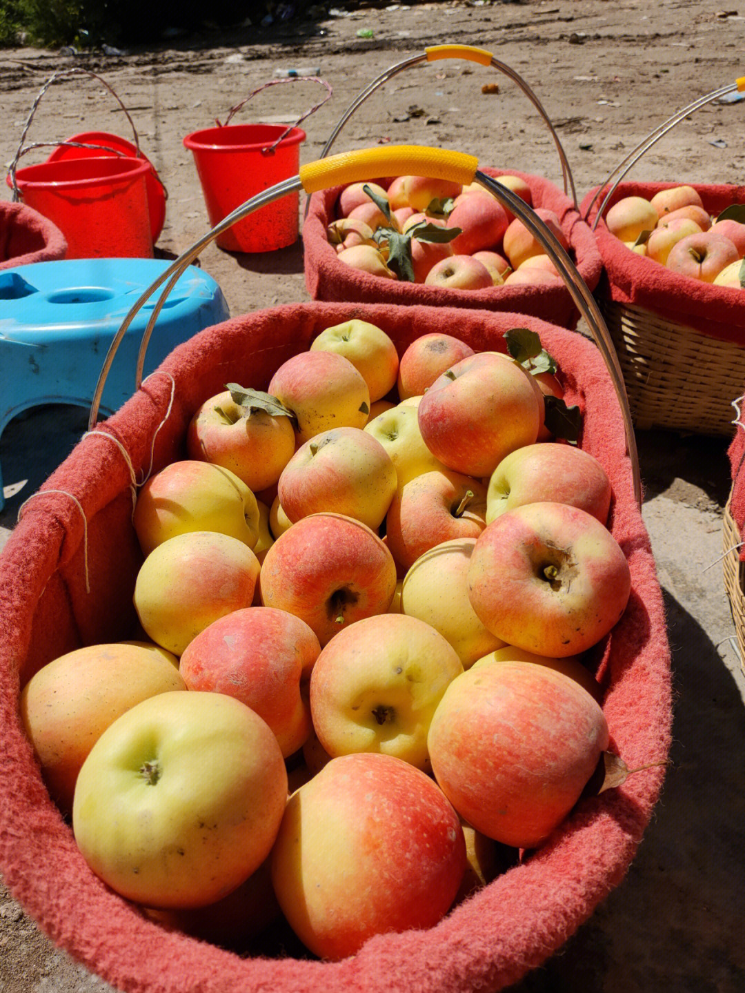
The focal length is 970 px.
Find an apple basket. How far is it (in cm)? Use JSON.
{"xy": [487, 298], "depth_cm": 88.0}
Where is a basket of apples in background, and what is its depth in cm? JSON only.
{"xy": [445, 246], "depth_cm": 102.5}
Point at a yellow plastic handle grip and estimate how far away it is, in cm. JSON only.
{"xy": [387, 167], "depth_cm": 57.3}
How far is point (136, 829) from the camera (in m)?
0.421
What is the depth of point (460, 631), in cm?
56.2
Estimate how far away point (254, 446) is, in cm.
67.3
